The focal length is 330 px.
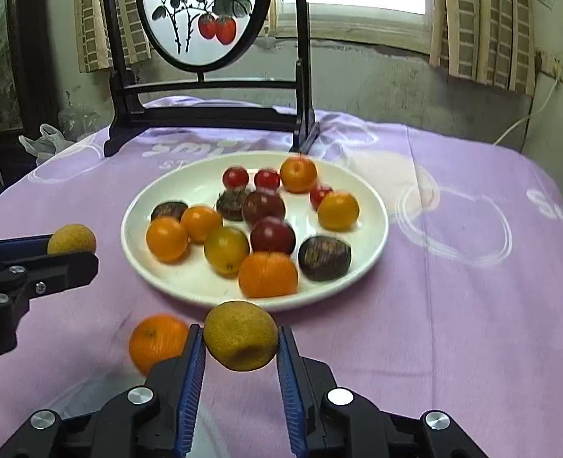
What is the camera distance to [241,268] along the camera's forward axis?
0.793 ft

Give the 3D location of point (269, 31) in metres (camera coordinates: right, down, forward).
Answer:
(-0.021, -0.664, 0.959)

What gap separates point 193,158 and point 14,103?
1455 millimetres

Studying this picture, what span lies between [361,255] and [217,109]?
36.8cm

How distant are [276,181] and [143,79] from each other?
1138 millimetres

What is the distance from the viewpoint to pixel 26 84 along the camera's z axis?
1062mm

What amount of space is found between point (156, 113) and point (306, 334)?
1.615 feet

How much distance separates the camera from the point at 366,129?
1.772 ft

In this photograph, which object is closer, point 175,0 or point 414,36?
point 175,0

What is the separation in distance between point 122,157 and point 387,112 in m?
0.87

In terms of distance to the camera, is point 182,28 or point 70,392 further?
point 182,28

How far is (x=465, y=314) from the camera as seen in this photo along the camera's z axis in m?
0.24

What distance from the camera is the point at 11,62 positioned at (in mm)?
989

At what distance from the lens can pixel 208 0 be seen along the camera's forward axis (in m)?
0.39

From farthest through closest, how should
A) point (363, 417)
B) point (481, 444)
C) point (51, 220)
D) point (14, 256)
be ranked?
1. point (51, 220)
2. point (481, 444)
3. point (14, 256)
4. point (363, 417)

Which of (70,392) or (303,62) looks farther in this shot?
(303,62)

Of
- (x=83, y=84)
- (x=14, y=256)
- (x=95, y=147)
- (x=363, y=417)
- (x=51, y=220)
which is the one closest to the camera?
(x=363, y=417)

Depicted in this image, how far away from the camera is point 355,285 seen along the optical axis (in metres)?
0.27

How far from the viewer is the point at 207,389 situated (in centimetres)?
19.4

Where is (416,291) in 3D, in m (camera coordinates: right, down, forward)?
(0.118, 0.052, 0.263)

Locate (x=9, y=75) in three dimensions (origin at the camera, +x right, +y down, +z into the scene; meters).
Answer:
(-1.275, -0.793, 1.040)

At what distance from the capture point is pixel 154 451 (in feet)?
0.18

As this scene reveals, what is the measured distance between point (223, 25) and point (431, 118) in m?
0.83
